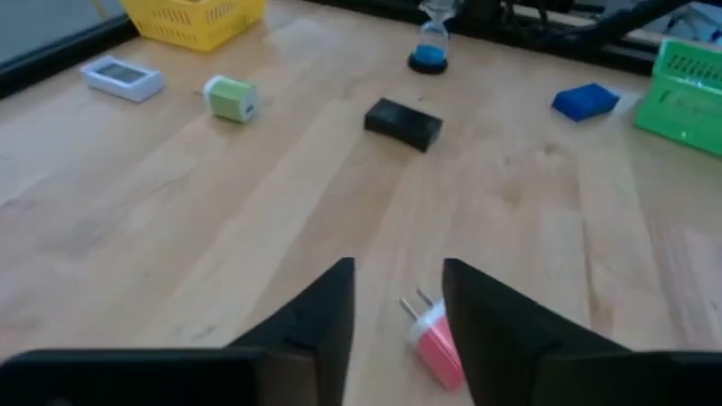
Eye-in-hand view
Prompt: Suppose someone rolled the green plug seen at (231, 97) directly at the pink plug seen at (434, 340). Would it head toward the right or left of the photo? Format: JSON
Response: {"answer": "right"}

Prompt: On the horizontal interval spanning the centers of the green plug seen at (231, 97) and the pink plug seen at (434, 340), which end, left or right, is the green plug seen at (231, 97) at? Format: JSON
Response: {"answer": "left"}

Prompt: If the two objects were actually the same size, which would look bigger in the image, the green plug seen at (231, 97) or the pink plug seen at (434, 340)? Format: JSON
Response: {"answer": "the pink plug"}

